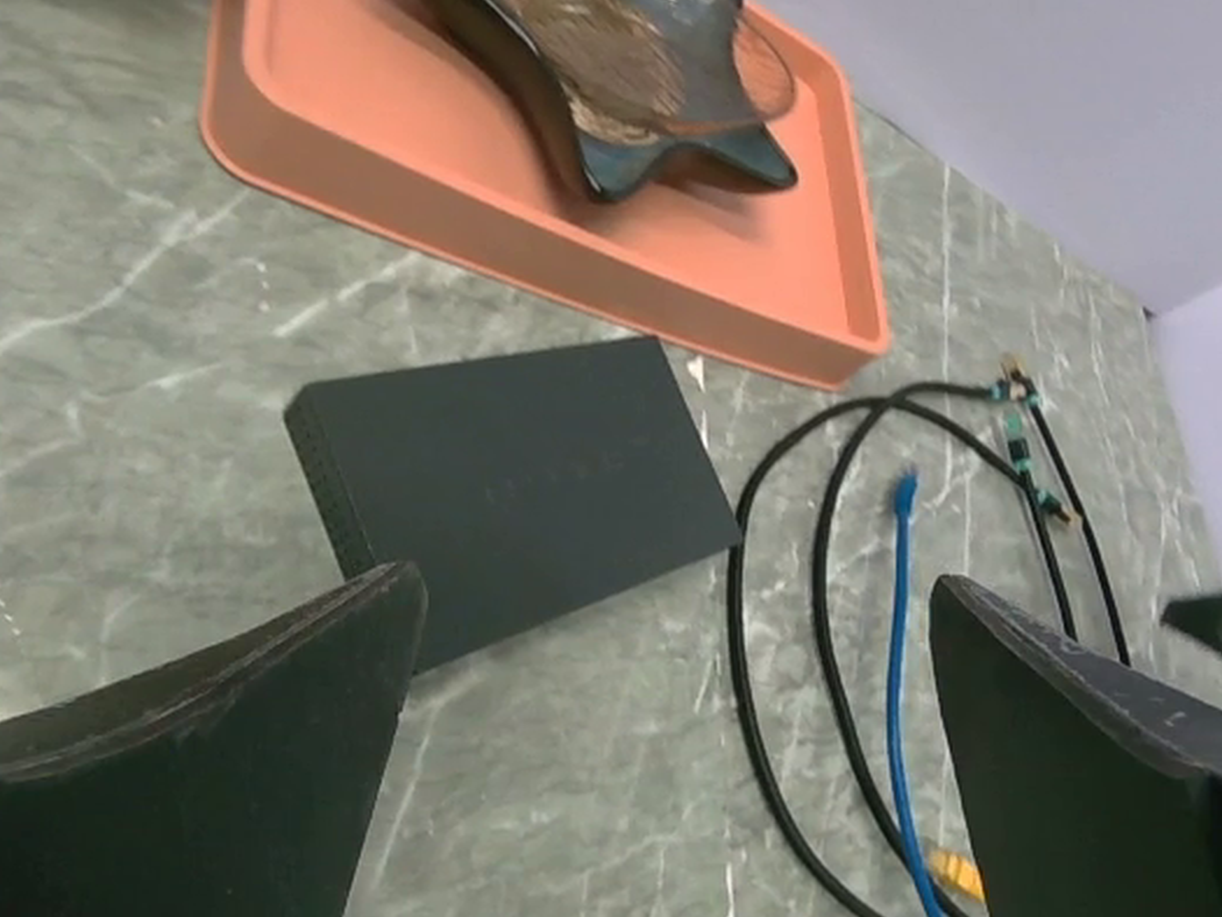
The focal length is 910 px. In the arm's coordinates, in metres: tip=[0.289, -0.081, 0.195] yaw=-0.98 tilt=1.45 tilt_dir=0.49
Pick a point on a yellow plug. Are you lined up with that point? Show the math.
Yellow plug: pixel (950, 869)
Where the gripper would land if lowered straight down: (299, 771)
Gap right in the image: about 0.302 m
Gap up in the image: about 0.000 m
Image right, in the arm's axes = (cos(yaw), sin(yaw)) = (cos(-0.98), sin(-0.98)) = (0.557, -0.830)
Image up, in the arm's axes = (-sin(yaw), cos(yaw)) = (0.830, 0.557)
Move = gap right * image right + gap up * image up = 0.302 * (0.557, -0.830) + 0.000 * (0.830, 0.557) = (0.168, -0.251) m
Target = tip + move = (0.289, -0.081) + (0.168, -0.251) = (0.457, -0.332) m
Distance to move = sqrt(0.168^2 + (-0.251)^2) = 0.302 m
Lined up (within 0.02 m)? 0.302 >= 0.02, so no
